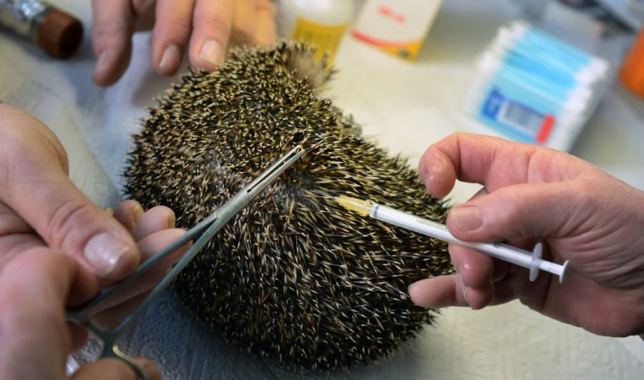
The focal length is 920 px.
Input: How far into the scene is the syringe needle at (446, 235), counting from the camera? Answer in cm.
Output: 38.6
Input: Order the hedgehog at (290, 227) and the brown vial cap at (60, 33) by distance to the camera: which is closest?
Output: hedgehog
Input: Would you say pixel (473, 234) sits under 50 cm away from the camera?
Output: yes
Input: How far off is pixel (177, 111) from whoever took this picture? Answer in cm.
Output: 43.5
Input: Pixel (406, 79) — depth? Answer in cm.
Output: 64.8
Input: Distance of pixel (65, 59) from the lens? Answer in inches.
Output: 22.5
